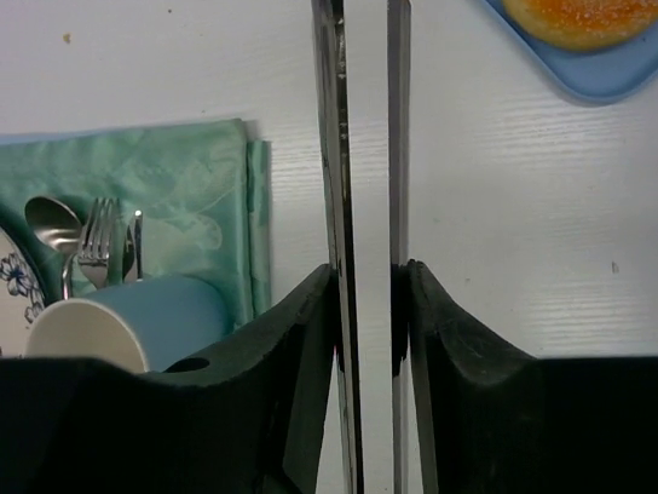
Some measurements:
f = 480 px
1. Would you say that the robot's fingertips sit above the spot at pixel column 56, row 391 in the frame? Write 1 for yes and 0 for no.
1.
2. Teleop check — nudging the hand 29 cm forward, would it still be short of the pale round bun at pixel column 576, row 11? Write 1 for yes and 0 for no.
0
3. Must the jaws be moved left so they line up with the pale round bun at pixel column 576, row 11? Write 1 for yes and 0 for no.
0
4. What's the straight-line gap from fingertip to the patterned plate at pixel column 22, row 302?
That's about 36.7 cm.
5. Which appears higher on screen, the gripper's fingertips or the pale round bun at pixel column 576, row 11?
In the photo, the pale round bun at pixel column 576, row 11 appears higher than the gripper's fingertips.
